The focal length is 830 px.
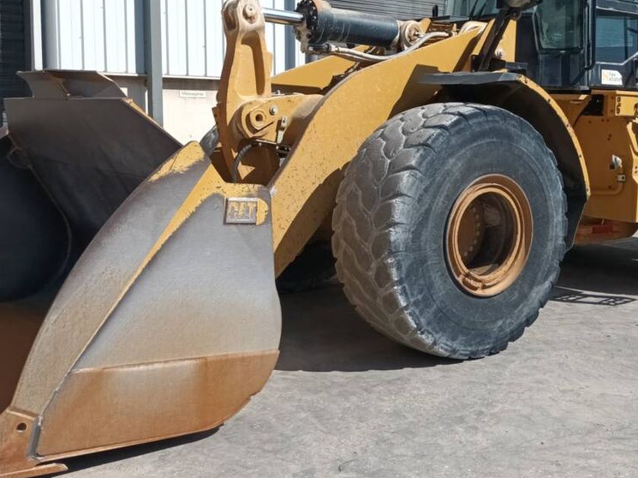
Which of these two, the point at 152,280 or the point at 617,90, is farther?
the point at 617,90

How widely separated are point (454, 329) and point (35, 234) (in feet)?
8.40

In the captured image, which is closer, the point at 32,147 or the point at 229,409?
the point at 229,409

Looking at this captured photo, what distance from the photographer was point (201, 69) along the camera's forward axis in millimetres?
8869

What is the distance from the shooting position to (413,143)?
12.4 ft

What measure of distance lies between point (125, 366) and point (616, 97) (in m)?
3.71

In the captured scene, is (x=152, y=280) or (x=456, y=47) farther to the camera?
(x=456, y=47)

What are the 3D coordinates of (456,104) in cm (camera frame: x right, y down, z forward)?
(69, -68, 411)

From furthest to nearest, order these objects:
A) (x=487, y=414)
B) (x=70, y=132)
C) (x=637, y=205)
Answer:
(x=637, y=205)
(x=70, y=132)
(x=487, y=414)

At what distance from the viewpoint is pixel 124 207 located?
10.1 ft

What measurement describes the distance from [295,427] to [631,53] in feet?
11.8

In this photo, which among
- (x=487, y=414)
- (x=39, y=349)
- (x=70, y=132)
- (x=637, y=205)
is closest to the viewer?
(x=39, y=349)

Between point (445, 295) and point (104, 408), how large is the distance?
5.66 feet

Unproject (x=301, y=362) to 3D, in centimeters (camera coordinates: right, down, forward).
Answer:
(-8, 63, 430)

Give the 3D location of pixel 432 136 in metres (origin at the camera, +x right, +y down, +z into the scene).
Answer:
(0.53, -0.48, 3.83)

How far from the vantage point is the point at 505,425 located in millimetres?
3442

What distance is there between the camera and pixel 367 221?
375 cm

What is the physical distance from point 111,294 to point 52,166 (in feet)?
6.68

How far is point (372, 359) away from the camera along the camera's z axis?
14.1 ft

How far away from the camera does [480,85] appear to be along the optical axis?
4.47 metres

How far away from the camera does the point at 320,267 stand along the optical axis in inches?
225

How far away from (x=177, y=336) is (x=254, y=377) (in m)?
0.37

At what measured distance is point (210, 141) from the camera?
4970 millimetres
